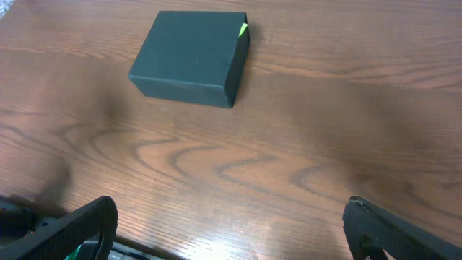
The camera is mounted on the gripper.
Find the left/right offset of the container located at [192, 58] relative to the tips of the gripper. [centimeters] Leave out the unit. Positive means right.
-7.2
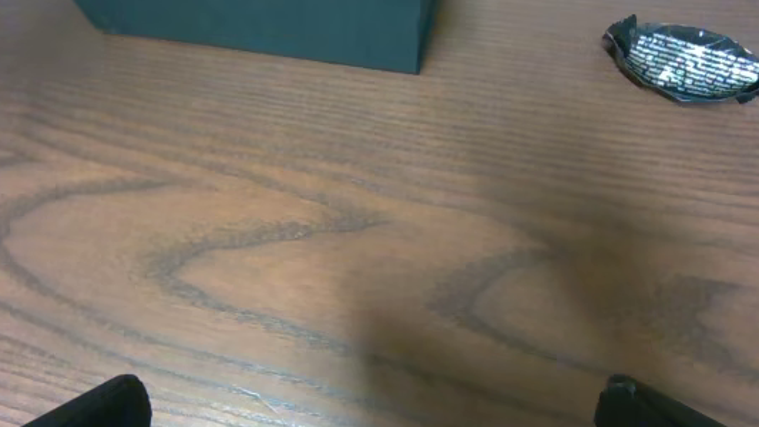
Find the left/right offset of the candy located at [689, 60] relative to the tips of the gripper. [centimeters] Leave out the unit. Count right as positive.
+15.6
